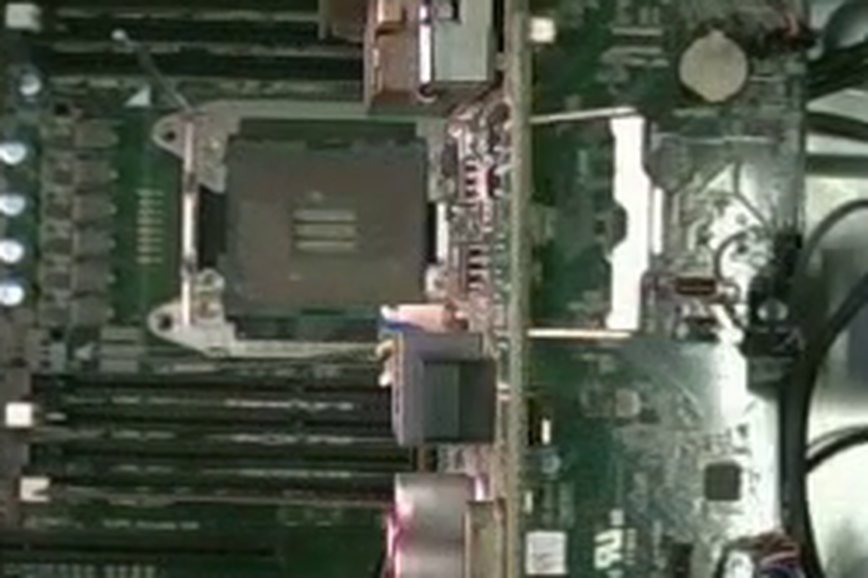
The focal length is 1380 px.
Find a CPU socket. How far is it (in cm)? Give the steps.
Location: (309, 197)
Endpoints: (297, 103), (297, 355)
Size in pixels = 355 - 103 = 252 px
True size ≈ 7.4 cm
Distance from the camera = focal length * true size / size in pixels = 1380 * 7.4 / 252 = 40.5 cm
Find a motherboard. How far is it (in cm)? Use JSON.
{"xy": [148, 274], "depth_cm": 40.9}
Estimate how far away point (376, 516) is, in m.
0.412
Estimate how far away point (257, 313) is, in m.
0.409
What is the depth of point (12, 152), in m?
0.399
